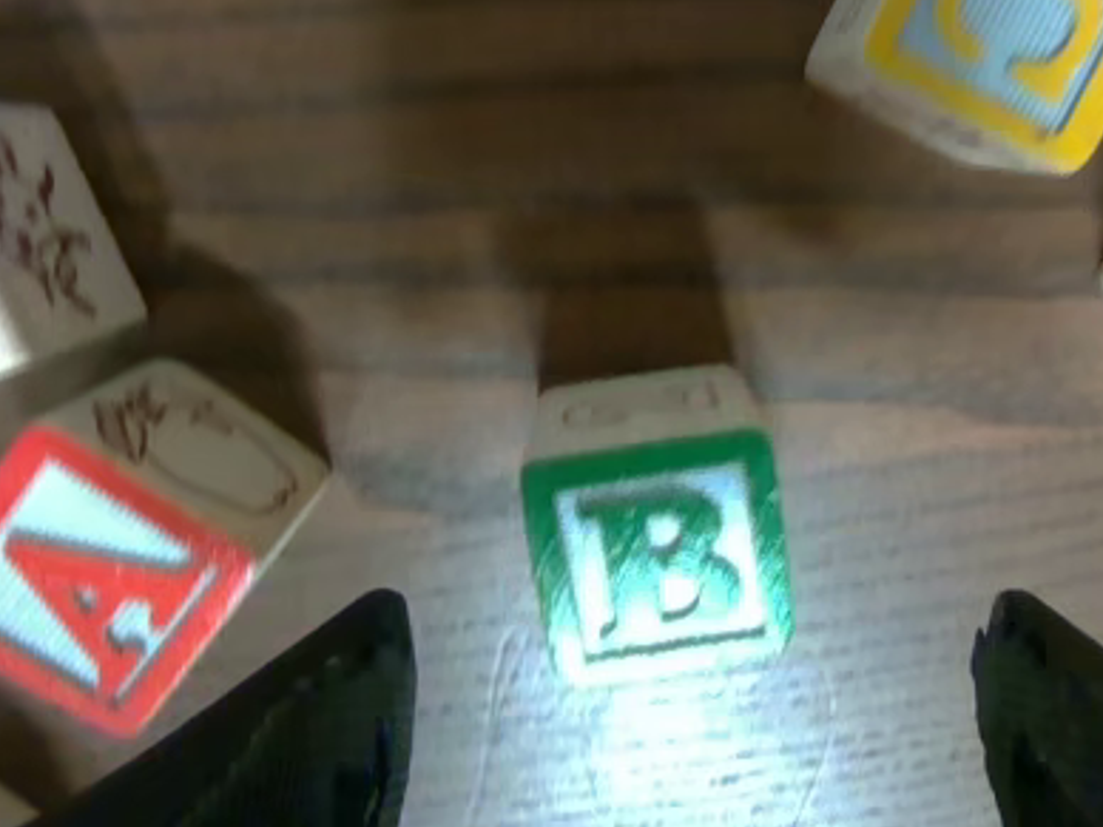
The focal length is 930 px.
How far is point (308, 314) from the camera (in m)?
0.13
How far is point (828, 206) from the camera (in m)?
0.13
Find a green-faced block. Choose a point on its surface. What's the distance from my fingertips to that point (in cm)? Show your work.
Where the fingertips would meet: pixel (681, 645), depth ≈ 9.5 cm
Green-faced block: pixel (655, 507), depth ≈ 10.8 cm
Ahead = object depth − fingertip depth = 10.8 − 9.5 = 1.3 cm
Right of the fingertips ≈ -0.3 cm
Down from the fingertips ≈ -1.2 cm
Distance = √(ahead² + right² + down²) = √(1.3² + (-0.3)² + (-1.2)²) = 1.8 cm
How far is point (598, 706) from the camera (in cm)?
14.7
